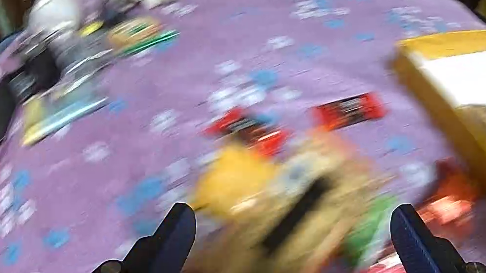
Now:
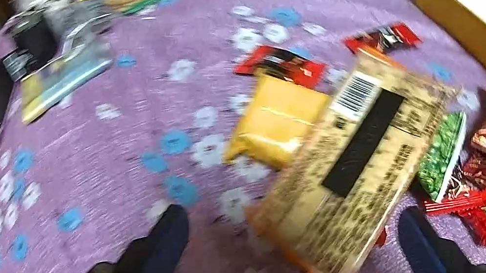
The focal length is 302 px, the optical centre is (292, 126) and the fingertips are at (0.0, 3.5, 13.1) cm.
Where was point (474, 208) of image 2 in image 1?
out of view
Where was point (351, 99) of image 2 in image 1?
[296, 176]
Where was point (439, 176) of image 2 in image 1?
[362, 250]
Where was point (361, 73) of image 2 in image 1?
[307, 154]
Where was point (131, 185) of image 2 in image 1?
[108, 219]
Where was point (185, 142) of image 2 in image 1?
[157, 190]
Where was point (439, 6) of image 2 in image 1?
[411, 76]
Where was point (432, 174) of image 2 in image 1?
[356, 248]
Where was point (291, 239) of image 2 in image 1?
out of view
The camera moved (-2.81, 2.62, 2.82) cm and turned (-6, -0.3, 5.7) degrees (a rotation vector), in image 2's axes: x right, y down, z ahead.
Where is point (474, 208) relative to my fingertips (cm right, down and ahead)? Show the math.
Match in image 1: out of view, so can't triangulate
Depth by eye ≈ 14.8 cm
Right of the camera ≈ 10.6 cm
Down from the camera ≈ 4.8 cm
From the fingertips = (right, down, depth) − fingertips = (10.6, 4.8, 14.8) − (0.0, 3.5, 13.1) = (10.6, 1.3, 1.7) cm
Between the fingers? no
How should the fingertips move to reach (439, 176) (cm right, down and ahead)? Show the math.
Match in image 1: (362, 250)
Lens distortion: too large to triangulate
Depth by eye ≈ 15.0 cm
Right of the camera ≈ 8.0 cm
Down from the camera ≈ 2.7 cm
From the fingertips = (right, down, depth) − fingertips = (8.0, 2.7, 15.0) − (0.0, 3.5, 13.1) = (8.0, -0.8, 1.9) cm
Between the fingers? no
